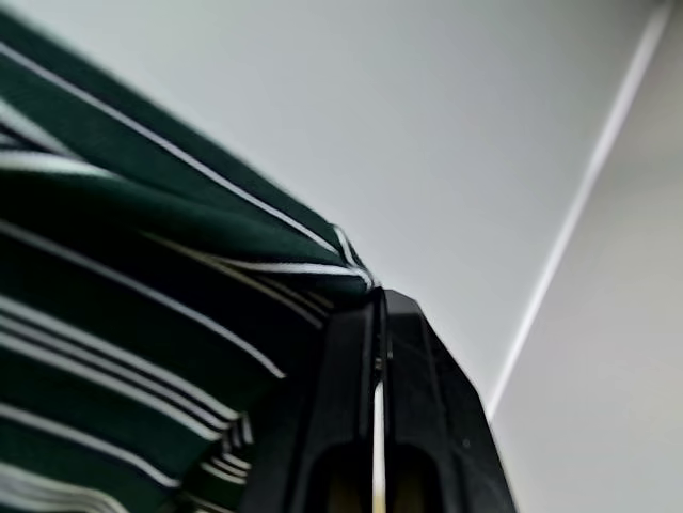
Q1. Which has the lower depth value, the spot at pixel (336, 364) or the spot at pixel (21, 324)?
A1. the spot at pixel (336, 364)

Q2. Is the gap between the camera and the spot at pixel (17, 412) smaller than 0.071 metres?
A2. no

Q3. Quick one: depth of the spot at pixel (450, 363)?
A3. 0.071 metres

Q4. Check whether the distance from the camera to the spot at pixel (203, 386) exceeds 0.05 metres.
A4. yes

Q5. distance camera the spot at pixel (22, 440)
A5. 0.105 metres

